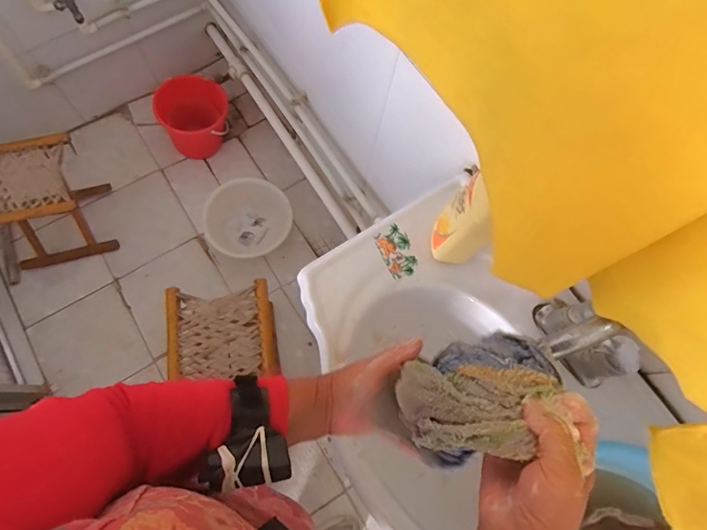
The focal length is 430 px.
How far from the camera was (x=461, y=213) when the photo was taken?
0.572 meters

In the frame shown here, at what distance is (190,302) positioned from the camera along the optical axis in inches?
41.18

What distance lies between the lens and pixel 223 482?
0.352 meters

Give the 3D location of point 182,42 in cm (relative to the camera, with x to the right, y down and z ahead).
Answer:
(-61.7, -80.1, 150.3)

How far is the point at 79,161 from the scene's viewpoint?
58.22 inches

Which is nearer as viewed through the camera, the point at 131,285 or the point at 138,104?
the point at 131,285

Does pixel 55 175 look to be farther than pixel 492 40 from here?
Yes

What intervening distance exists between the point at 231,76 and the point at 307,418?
144.7 cm

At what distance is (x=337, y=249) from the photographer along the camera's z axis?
668mm

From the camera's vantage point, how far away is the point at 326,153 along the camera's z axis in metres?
1.267

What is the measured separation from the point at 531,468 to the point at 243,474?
0.221m

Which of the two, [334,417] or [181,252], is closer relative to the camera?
[334,417]

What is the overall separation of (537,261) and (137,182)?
1.519m

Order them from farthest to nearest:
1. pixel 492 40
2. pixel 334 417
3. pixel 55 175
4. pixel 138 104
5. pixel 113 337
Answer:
pixel 138 104
pixel 113 337
pixel 55 175
pixel 334 417
pixel 492 40

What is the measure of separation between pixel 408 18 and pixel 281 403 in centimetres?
40.0

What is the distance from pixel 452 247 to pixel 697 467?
0.333m

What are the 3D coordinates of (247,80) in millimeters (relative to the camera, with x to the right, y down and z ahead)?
(-388, -671, 1543)

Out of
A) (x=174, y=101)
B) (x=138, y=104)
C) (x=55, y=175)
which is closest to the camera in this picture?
(x=55, y=175)

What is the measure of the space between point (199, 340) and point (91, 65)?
3.358ft

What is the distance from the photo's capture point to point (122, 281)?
1.378 metres

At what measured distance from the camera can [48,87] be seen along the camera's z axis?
52.07 inches

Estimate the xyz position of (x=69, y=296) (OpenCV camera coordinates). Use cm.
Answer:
(-94.5, 10.5, 134.5)

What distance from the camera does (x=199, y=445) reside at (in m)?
0.359
